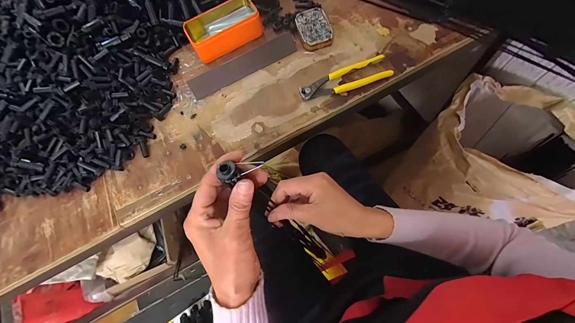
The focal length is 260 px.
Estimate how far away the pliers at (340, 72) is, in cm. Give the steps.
Opposite edges: (300, 95), (384, 54)
Physical size parallel to the image plane ≈ 16.8 cm
Apparent size = sqrt((384 - 300)^2 + (95 - 54)^2) = 93 px
Distance from the camera = focal length * physical size / apparent size = 260 * 16.8 / 93 = 47.0 cm
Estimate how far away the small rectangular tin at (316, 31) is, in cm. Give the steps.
Opposite edges: (307, 9), (321, 48)
Physical size parallel to the image plane ≈ 8.2 cm
Apparent size = sqrt((321 - 307)^2 + (48 - 9)^2) = 41 px
Distance from the camera = focal length * physical size / apparent size = 260 * 8.2 / 41 = 52.0 cm
